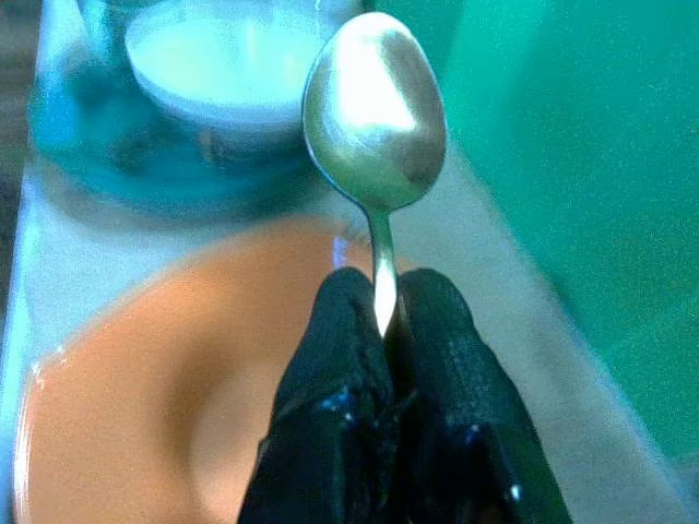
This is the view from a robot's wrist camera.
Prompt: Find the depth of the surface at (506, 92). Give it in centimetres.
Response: 28.2 cm

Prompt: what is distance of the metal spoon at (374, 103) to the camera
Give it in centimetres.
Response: 12.4 cm

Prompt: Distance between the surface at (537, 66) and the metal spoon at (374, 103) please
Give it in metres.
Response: 0.176 m

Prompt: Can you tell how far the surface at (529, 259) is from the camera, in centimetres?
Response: 29.6 cm

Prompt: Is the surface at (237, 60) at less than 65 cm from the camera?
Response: yep

